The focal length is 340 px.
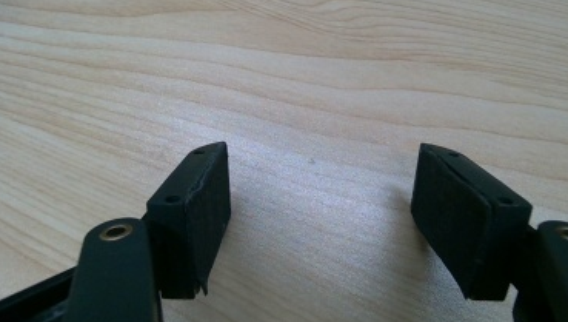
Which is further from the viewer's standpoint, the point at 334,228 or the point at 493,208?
the point at 334,228

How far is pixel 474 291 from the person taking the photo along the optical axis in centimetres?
6.9

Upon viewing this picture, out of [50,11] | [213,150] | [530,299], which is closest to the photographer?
[530,299]

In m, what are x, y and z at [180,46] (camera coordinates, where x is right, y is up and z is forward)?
(-0.044, 0.048, 0.142)

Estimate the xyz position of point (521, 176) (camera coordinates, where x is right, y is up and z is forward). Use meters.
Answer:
(0.080, -0.005, 0.110)

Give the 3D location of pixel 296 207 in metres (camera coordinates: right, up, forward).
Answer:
(0.004, -0.015, 0.107)

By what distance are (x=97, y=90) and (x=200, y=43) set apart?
0.04 metres

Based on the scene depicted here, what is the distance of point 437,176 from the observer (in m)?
0.08

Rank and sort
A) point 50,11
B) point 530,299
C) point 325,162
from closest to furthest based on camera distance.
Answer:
1. point 530,299
2. point 325,162
3. point 50,11

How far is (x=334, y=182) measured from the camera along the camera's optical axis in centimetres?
11.1

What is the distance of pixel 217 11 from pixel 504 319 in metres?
0.16

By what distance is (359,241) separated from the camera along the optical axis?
101 millimetres

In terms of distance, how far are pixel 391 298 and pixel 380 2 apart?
5.08 inches

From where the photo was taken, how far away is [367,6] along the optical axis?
0.15 meters

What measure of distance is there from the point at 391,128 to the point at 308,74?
0.04 meters

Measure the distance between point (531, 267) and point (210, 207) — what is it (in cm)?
6.7

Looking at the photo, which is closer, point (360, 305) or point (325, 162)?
point (360, 305)

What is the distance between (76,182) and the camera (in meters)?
0.11

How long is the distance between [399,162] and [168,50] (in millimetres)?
104

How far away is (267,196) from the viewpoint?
109 mm

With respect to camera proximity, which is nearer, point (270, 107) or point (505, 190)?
point (505, 190)

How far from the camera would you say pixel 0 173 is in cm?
11.7

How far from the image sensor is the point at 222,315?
3.68 inches
